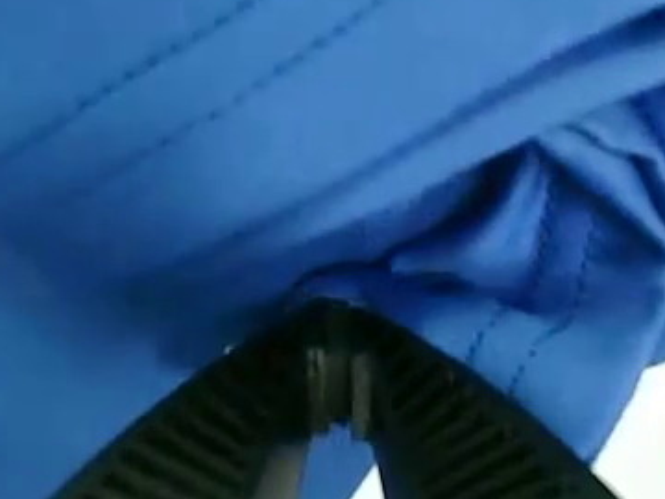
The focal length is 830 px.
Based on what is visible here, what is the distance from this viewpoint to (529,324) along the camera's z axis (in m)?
0.131

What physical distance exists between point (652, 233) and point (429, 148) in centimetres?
3.9

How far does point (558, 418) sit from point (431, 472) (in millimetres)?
44

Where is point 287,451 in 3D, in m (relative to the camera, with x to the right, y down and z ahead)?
(-0.005, 0.025, 0.105)

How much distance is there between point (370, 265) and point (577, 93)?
0.136ft

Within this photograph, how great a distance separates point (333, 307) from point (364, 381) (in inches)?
0.61

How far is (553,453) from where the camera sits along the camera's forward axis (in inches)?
3.66

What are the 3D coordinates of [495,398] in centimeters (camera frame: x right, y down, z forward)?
(2.0, 1.8, 10.2)

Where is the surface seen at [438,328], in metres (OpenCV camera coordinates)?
(0.017, 0.012, 0.130)

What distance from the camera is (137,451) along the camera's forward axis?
0.313ft

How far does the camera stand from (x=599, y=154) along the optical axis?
0.116m

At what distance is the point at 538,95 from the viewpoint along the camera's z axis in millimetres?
108

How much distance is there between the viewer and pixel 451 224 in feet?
0.412

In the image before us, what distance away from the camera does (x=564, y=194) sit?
4.85 inches

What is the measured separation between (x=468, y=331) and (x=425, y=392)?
28 mm

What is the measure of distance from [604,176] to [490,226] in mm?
18

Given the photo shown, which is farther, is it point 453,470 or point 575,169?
point 575,169

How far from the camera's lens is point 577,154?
115 millimetres

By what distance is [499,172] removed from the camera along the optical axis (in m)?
0.122

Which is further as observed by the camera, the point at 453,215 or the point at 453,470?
the point at 453,215
